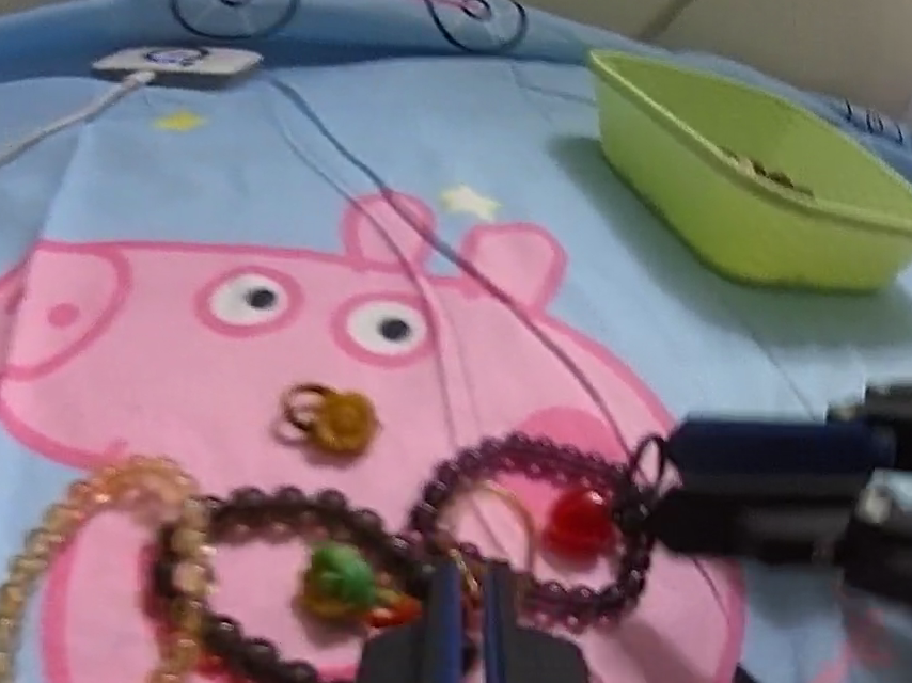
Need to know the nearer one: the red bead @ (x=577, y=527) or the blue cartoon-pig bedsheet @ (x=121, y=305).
red bead
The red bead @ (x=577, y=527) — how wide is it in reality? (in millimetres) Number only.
17
